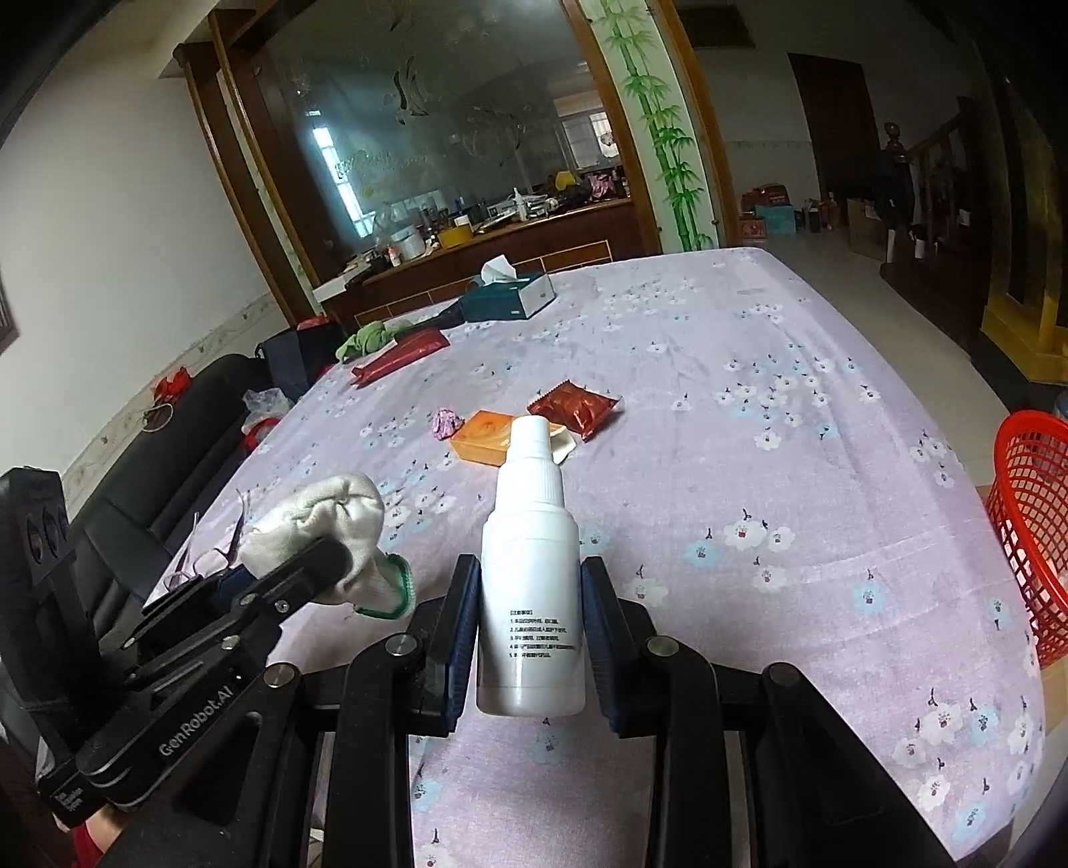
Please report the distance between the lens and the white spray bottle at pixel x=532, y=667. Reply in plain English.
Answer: Depth: 9.3cm.
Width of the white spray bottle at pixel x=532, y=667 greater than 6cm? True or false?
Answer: False.
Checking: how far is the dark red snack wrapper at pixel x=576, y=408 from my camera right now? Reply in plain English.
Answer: Depth: 33.6cm.
